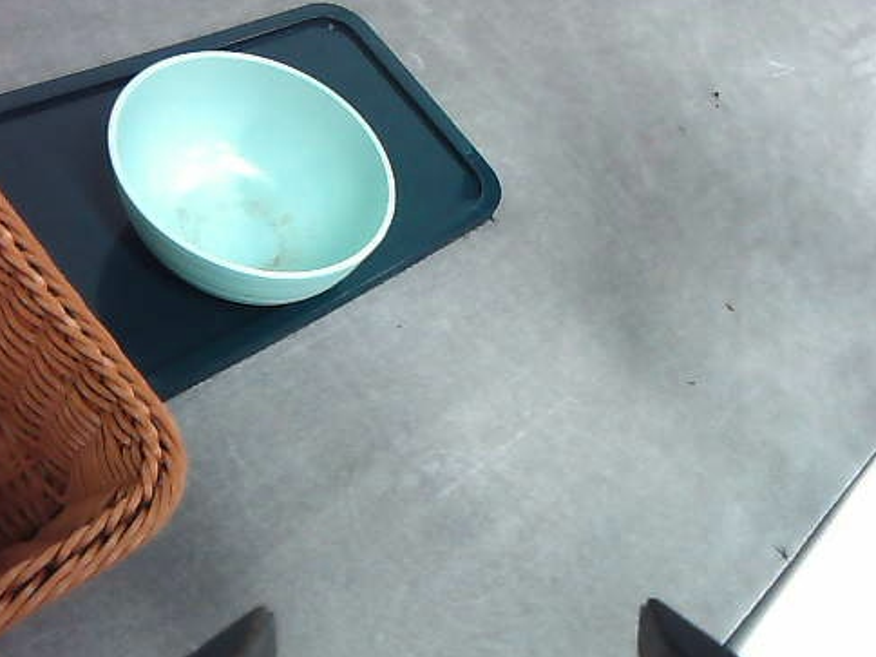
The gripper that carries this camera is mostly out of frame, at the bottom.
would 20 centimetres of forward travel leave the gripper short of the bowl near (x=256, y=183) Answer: yes
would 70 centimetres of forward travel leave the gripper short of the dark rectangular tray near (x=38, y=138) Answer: no
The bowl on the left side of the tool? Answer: yes
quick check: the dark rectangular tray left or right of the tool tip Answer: left
